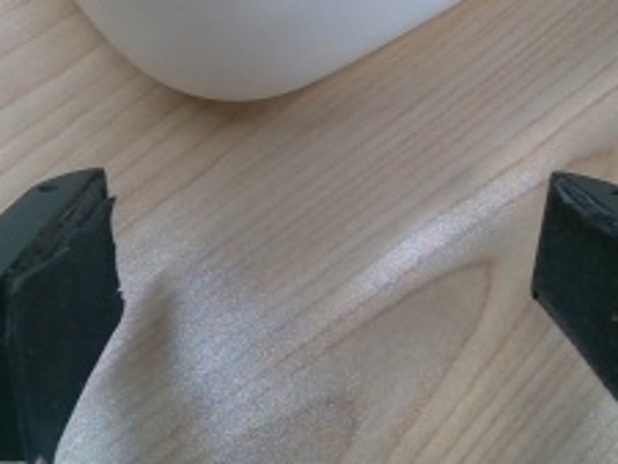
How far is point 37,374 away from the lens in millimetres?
73

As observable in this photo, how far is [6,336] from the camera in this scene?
2.61 inches

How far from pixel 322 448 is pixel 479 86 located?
8.8cm

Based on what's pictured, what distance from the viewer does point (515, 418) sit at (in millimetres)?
110

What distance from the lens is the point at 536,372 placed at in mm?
114

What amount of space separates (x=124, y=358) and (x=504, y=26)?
0.118 meters

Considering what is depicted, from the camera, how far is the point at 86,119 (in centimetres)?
13.4

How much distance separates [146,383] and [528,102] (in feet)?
0.339

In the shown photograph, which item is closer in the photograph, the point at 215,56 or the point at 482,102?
the point at 215,56

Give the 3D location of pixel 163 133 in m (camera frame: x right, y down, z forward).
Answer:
(-0.033, -0.022, 0.133)

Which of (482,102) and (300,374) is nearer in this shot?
(300,374)

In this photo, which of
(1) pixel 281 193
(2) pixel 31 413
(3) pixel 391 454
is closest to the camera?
(2) pixel 31 413

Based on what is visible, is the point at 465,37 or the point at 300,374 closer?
the point at 300,374

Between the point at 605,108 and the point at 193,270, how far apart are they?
10.0cm

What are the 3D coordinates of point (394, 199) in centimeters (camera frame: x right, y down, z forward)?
(1.8, -0.7, 12.8)

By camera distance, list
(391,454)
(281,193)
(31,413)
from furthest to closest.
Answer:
(281,193) > (391,454) > (31,413)

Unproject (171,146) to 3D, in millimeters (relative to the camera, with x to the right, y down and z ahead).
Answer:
(-31, -19, 131)

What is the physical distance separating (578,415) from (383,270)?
0.144 ft

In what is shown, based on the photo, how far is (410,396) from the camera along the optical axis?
11.1 centimetres

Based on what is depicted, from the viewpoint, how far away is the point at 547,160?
13.2 centimetres

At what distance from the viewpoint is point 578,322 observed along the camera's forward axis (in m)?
0.092

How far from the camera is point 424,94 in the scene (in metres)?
0.139
